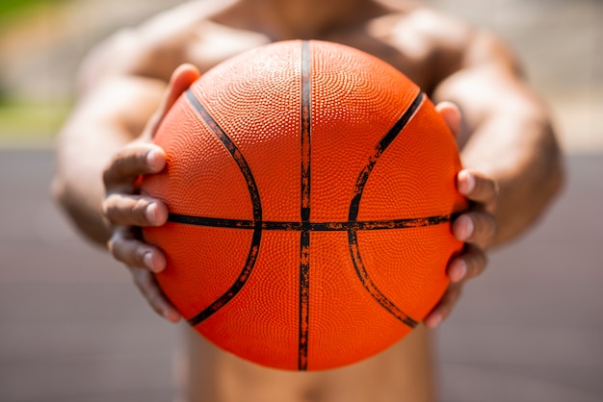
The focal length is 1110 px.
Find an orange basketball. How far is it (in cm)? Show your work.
Position in the image: (304, 205)
Endpoints: (304, 369), (307, 43)
Size in the image = √((307 − 304)² + (369 − 43)²) = 326 px
Physical size ≈ 24.0 cm
Depth = focal length × physical size / size in the image = 1110 × 24.0 / 326 = 81.7 cm
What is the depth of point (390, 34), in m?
1.068
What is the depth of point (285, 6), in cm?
108.3
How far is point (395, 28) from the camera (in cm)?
108.1
